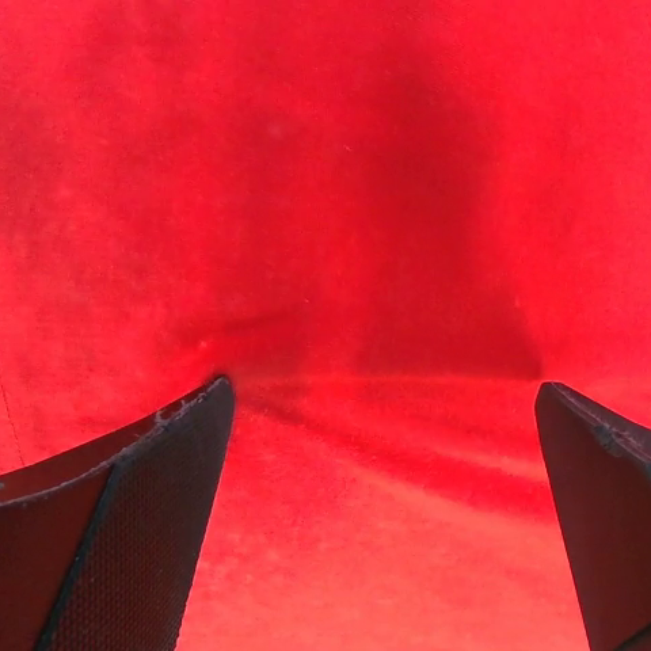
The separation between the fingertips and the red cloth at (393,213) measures 0.05 m.
